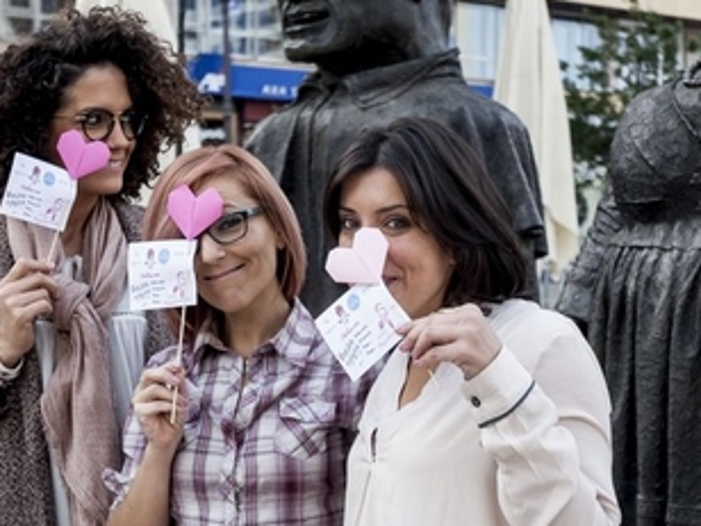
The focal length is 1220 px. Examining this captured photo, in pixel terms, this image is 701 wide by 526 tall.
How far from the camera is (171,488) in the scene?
2.08 meters

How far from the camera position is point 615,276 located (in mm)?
2613

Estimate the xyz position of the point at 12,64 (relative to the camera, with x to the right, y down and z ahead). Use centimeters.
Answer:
(-67, -39, 244)

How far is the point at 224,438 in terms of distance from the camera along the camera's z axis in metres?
2.05

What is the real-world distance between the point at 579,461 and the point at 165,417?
0.69m

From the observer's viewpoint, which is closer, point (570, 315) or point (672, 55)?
point (570, 315)

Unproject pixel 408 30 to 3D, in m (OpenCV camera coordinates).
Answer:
(0.17, -0.68, 3.56)

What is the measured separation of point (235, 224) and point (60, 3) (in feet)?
3.05

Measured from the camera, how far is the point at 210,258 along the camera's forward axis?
208 cm

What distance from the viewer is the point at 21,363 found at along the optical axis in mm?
2281

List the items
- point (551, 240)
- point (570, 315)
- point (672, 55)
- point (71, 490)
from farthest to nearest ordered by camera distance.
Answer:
1. point (672, 55)
2. point (551, 240)
3. point (570, 315)
4. point (71, 490)

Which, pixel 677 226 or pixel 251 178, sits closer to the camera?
pixel 251 178

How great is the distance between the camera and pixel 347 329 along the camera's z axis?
168 cm

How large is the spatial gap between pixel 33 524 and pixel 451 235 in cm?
104

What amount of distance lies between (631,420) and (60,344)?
1.16m

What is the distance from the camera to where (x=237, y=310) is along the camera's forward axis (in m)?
2.16

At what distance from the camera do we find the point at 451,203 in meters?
1.85

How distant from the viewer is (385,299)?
5.52 feet

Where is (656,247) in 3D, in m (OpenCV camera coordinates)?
(0.64, -0.03, 2.54)

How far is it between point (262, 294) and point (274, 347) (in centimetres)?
10

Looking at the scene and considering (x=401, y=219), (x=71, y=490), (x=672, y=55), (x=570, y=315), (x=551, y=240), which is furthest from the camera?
(x=672, y=55)

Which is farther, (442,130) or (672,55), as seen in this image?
(672,55)

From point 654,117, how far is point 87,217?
120cm
